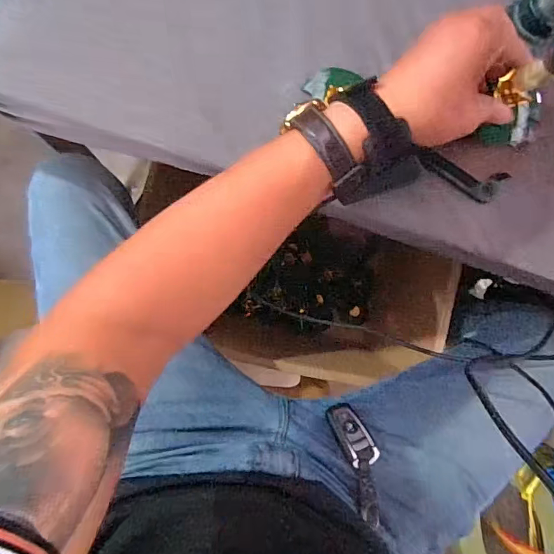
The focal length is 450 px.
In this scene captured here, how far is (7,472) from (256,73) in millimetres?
365

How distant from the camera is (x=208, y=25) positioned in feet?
1.336

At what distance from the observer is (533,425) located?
0.585 metres

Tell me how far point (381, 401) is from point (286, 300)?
0.482 meters

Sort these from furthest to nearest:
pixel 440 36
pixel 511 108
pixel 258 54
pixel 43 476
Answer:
pixel 258 54, pixel 511 108, pixel 440 36, pixel 43 476

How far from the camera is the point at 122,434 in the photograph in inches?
9.80

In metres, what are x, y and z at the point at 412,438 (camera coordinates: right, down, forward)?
(0.159, 0.189, 0.555)

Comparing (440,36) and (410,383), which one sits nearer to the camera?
(440,36)

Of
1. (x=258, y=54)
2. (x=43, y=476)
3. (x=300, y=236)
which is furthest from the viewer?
(x=300, y=236)

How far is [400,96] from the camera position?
30.5 centimetres

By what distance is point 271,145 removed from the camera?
1.011ft

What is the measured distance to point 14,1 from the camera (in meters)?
0.390

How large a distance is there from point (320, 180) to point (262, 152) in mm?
45

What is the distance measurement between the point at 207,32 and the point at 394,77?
0.200 meters

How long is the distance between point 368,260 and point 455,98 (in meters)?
0.774

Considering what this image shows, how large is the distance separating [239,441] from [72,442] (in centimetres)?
30.3

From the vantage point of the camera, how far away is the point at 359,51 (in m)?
0.420

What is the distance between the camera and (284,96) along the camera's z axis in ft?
1.368

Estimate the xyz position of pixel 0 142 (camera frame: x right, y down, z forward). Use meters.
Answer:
(-0.743, -0.363, 1.183)

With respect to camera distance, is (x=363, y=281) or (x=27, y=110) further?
(x=363, y=281)

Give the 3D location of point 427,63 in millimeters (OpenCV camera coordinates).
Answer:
(105, -148, 302)

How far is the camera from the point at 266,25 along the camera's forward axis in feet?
1.353
